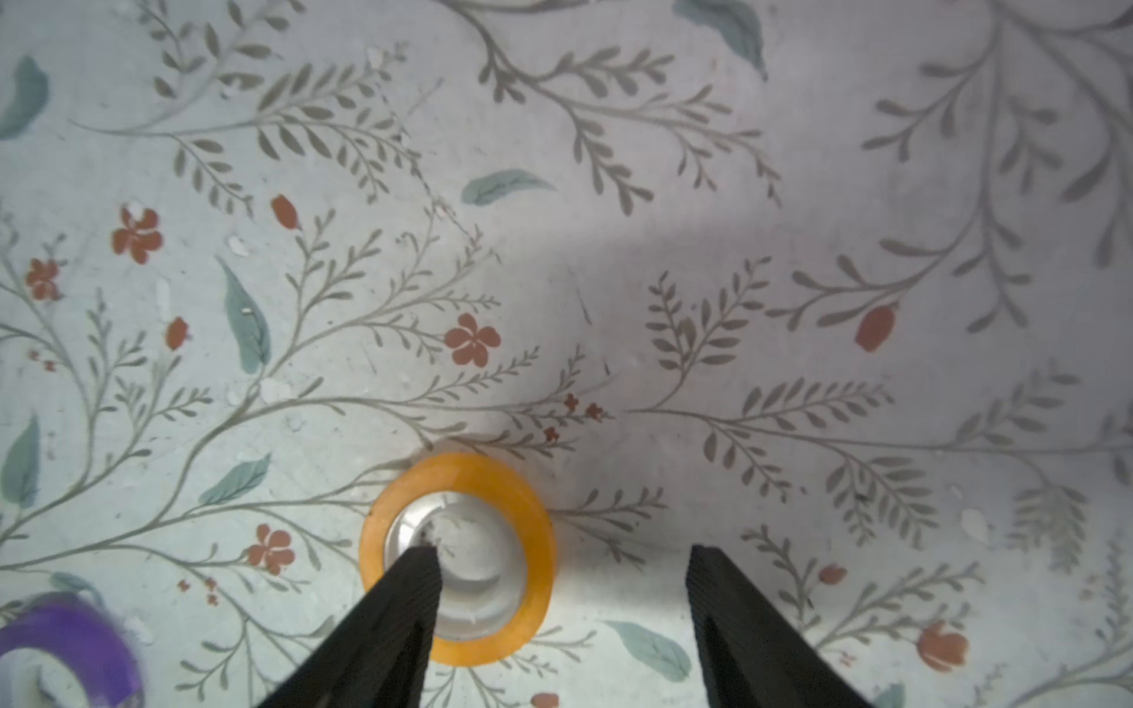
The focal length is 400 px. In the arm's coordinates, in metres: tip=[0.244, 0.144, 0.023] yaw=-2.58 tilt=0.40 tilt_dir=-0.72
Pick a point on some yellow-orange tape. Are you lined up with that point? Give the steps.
Yellow-orange tape: pixel (462, 473)
Spot straight below the gripper: (571, 534)
Offset right in the image ≈ -0.031 m
Offset up in the image ≈ 0.017 m
Image right, in the arm's axes = (cos(yaw), sin(yaw)) = (cos(-2.58), sin(-2.58)) = (-0.846, -0.533)
Image up, in the arm's axes = (-sin(yaw), cos(yaw)) = (0.533, -0.846)
Move = offset right × image right + offset up × image up = -0.031 × (-0.846, -0.533) + 0.017 × (0.533, -0.846) = (0.035, 0.002) m
New position = tip + move = (0.244, 0.144) + (0.035, 0.002) = (0.279, 0.146) m
Distance to move = √(0.035² + 0.002²) = 0.035 m
Lined up (within 0.02 m)? 0.035 ≥ 0.02, so no
